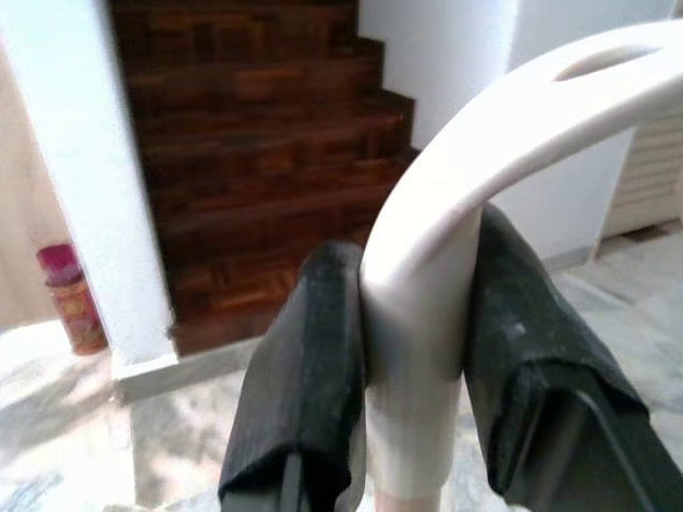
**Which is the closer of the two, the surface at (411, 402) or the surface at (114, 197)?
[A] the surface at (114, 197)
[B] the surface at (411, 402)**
B

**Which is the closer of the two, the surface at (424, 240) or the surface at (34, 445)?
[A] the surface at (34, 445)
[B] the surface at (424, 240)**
B

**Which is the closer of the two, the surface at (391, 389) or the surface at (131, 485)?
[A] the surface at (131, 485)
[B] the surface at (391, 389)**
B

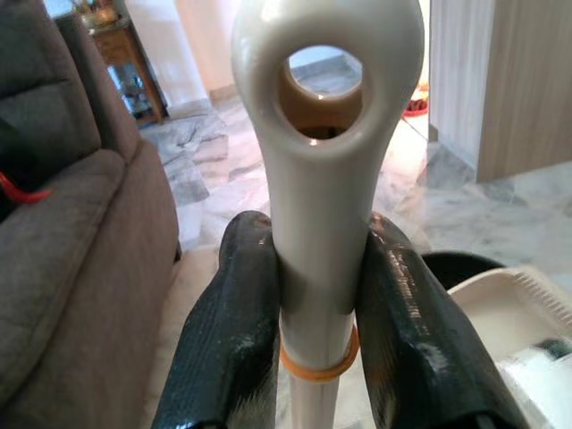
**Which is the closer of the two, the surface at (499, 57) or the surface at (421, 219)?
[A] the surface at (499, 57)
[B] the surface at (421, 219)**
A

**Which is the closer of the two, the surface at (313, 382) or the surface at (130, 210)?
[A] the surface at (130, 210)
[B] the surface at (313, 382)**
B

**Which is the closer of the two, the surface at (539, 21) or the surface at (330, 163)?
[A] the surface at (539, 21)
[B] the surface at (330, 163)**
B

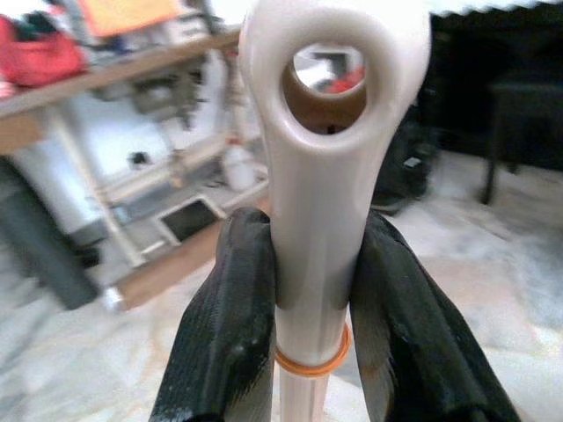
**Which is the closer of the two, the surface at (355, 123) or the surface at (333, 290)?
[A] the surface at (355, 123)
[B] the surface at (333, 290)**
A

